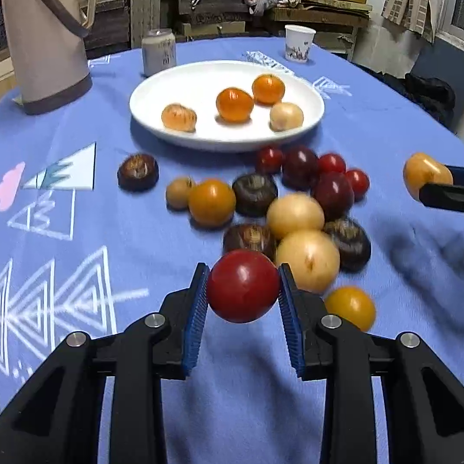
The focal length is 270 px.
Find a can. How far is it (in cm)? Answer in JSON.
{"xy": [158, 52], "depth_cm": 40.7}
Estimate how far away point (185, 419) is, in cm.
11.7
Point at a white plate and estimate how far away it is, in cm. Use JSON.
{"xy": [200, 141], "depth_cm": 24.6}
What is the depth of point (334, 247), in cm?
17.1
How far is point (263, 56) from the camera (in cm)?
56.8
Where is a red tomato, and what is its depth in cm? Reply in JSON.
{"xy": [243, 286], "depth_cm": 10.0}
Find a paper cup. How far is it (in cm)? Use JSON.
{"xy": [299, 37], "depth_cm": 50.7}
